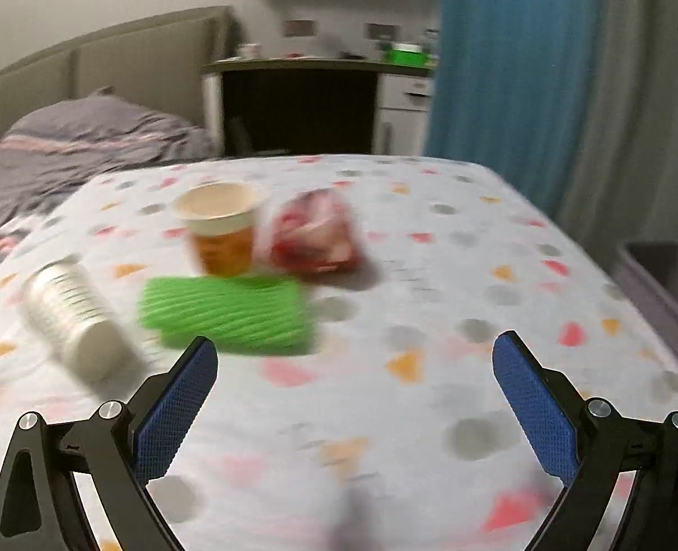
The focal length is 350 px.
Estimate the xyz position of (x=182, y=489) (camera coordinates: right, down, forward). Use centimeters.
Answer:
(-8.7, 12.0, 14.7)

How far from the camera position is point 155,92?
131.6 cm

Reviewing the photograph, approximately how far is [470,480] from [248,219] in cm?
23.0

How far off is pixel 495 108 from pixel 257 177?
690 millimetres

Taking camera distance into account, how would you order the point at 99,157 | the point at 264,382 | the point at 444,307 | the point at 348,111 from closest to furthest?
the point at 264,382 → the point at 444,307 → the point at 99,157 → the point at 348,111

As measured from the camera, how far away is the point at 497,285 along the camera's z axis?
1.016 ft

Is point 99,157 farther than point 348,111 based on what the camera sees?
No

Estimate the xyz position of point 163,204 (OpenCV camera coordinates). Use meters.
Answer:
(-0.244, -0.094, 0.421)

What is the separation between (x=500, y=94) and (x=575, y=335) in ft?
2.499

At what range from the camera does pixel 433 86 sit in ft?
3.874

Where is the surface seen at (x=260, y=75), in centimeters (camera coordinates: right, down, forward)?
(-38.1, -92.5, 137.7)

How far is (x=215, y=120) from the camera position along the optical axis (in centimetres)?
124.3

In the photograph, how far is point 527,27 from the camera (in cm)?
55.4

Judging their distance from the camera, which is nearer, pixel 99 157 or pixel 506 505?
pixel 506 505

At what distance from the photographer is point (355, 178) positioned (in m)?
0.512

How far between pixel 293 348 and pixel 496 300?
0.187m

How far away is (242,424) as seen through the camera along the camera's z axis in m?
0.188

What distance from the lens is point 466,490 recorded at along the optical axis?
0.155m

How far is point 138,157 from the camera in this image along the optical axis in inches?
39.41

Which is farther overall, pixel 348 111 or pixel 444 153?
pixel 348 111

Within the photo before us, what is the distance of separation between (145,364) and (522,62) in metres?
0.912

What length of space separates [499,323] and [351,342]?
128 mm

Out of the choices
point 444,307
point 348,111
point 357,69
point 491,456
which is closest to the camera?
point 491,456
